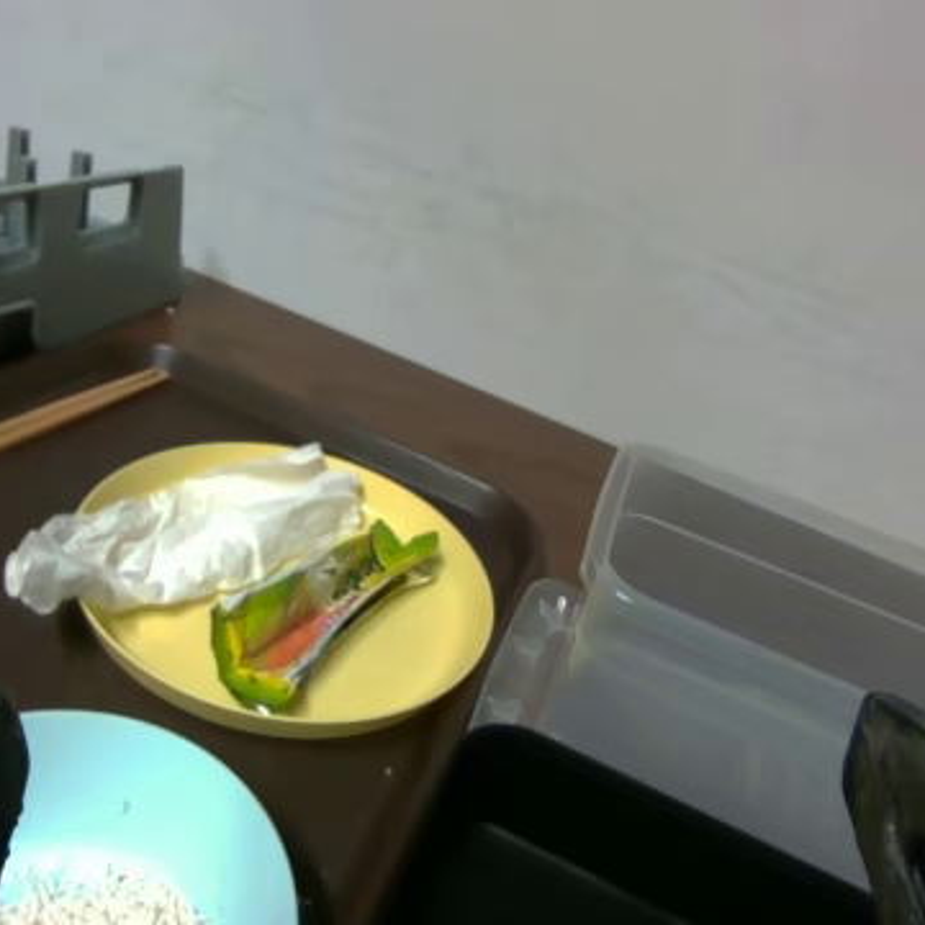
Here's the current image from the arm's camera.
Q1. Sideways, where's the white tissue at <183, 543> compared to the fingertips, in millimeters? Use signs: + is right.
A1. -107

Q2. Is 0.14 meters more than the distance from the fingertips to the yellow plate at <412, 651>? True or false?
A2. false

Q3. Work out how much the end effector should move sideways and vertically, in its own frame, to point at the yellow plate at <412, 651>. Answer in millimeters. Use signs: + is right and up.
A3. (-6, -151)

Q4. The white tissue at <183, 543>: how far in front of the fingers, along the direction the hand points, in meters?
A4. 0.245

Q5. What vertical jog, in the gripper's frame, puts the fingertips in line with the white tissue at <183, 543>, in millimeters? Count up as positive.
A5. -114

